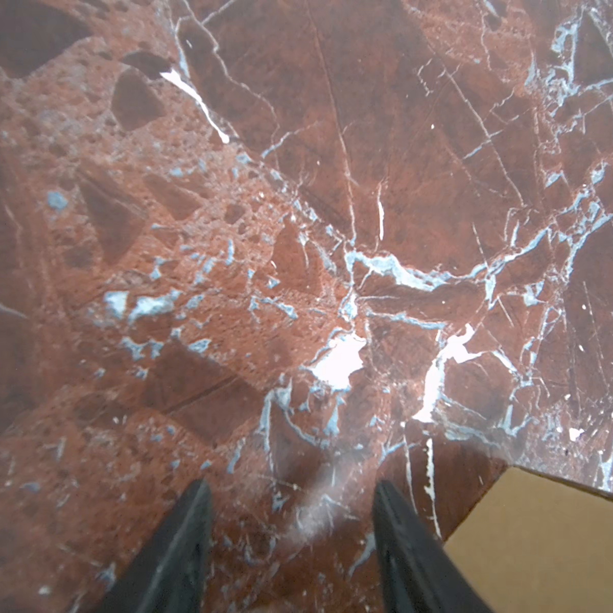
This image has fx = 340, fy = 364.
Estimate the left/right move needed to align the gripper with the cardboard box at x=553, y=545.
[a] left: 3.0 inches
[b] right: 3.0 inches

b

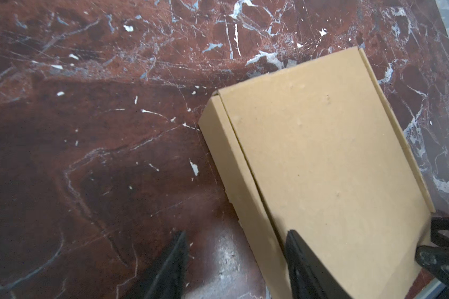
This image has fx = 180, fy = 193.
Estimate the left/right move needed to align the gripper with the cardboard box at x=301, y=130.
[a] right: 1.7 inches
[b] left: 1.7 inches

a

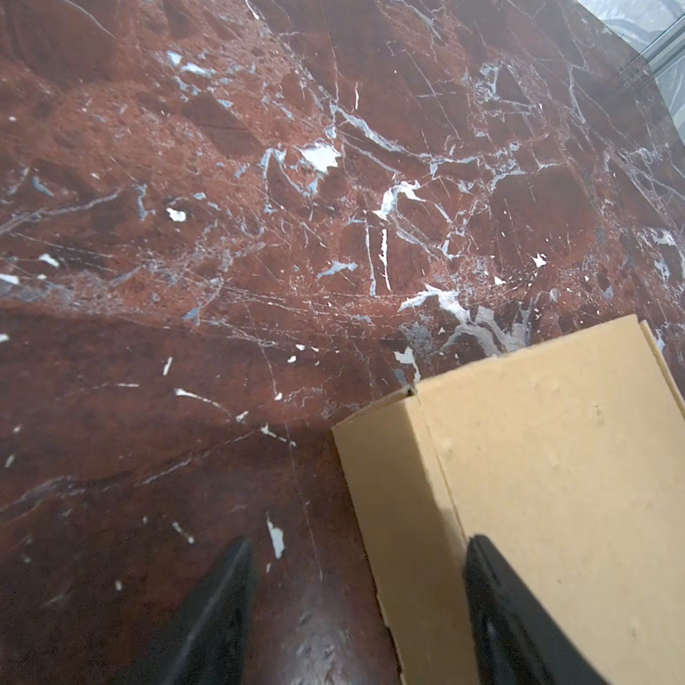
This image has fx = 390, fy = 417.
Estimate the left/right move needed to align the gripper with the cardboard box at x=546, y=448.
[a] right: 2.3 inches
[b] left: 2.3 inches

a

